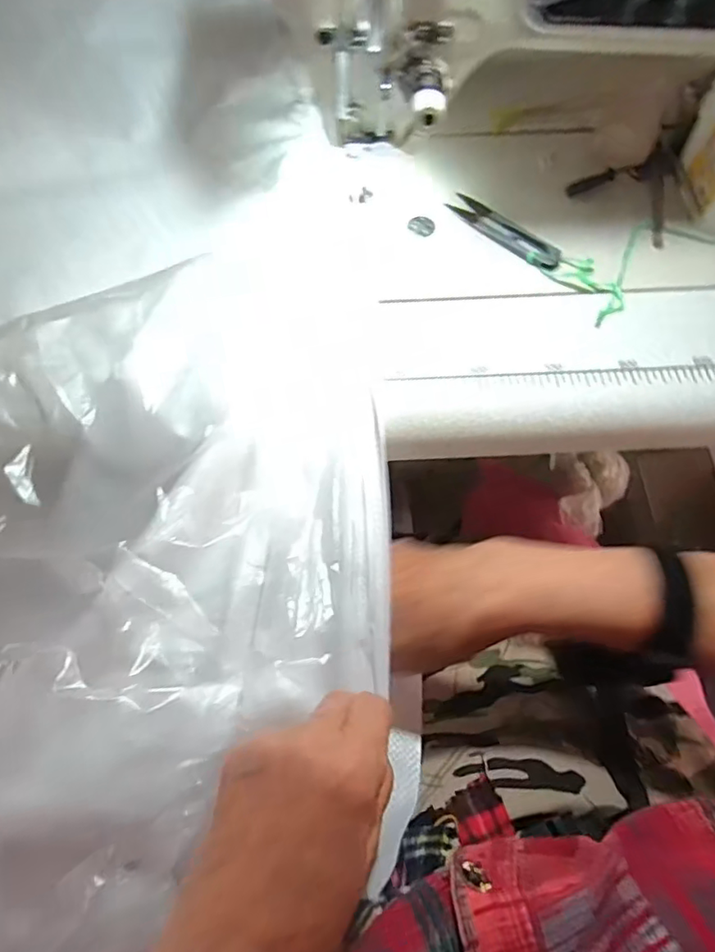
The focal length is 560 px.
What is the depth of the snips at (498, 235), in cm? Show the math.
Endpoints: (448, 204), (556, 269)
Real size ≈ 9.4 cm
Apparent size = √((556 - 448)² + (269 - 204)²) = 126 px
Distance = focal length · real size / apparent size = 560 · 9.4 / 126 = 41.8 cm
